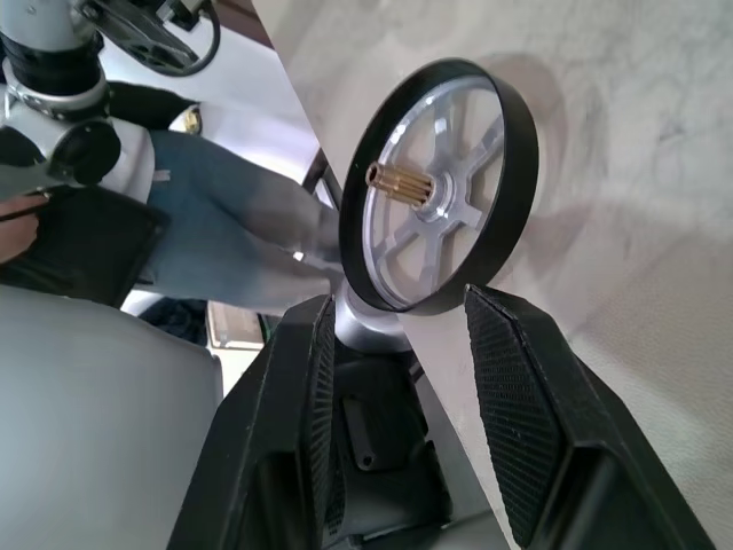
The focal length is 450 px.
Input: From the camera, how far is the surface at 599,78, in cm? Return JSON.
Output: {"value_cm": 13.3}
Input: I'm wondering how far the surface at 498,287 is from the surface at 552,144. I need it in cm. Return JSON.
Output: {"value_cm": 4.8}
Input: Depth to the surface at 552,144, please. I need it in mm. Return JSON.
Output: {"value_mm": 143}
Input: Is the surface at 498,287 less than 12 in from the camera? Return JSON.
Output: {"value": true}
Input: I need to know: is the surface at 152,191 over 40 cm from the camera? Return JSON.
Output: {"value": true}
